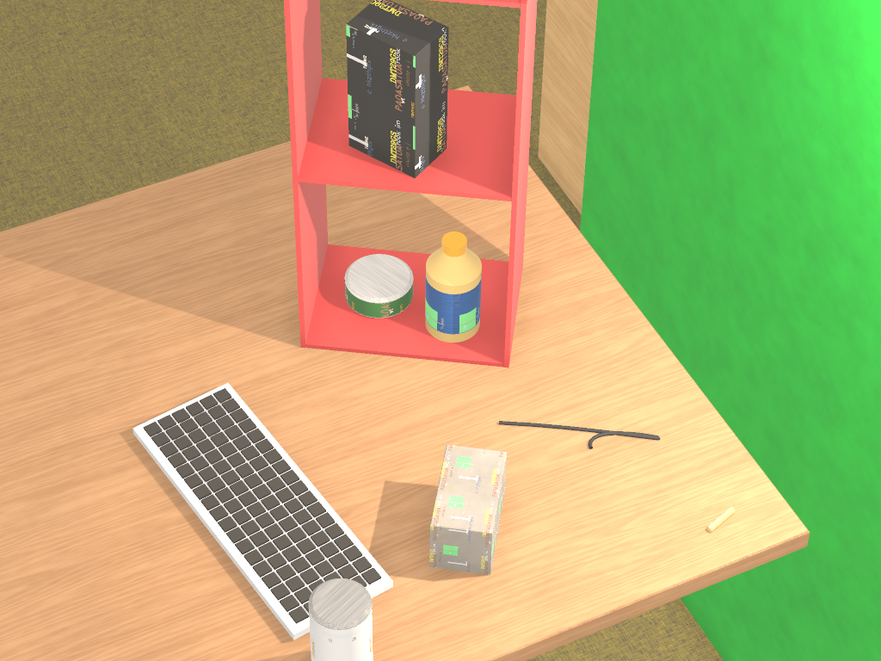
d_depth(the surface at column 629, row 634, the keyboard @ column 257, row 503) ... 0.93 m.
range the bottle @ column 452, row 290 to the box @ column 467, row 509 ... 0.32 m.
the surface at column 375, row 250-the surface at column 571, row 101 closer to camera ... The surface at column 375, row 250.
